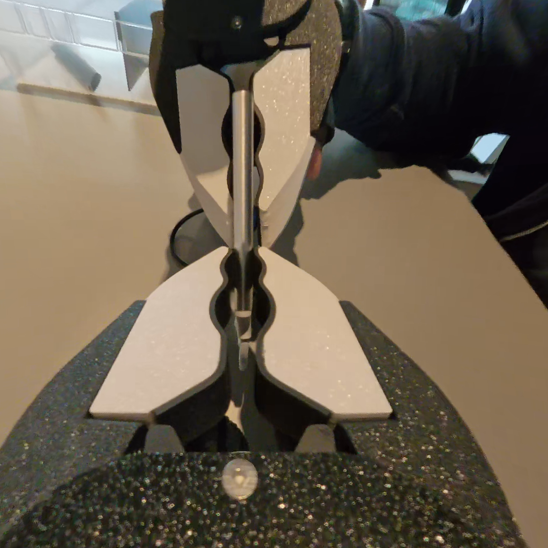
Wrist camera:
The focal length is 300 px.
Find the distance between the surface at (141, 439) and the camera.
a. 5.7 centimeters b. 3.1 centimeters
a. 5.7 centimeters
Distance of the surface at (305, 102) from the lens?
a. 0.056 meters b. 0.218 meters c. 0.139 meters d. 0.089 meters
c. 0.139 meters
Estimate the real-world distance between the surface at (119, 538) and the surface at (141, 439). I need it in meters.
0.019 meters
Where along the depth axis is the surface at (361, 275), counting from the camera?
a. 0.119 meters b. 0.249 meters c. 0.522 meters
b. 0.249 meters
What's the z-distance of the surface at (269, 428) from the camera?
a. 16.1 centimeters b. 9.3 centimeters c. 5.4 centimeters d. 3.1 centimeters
a. 16.1 centimeters
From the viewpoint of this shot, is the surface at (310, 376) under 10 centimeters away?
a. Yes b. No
a. Yes
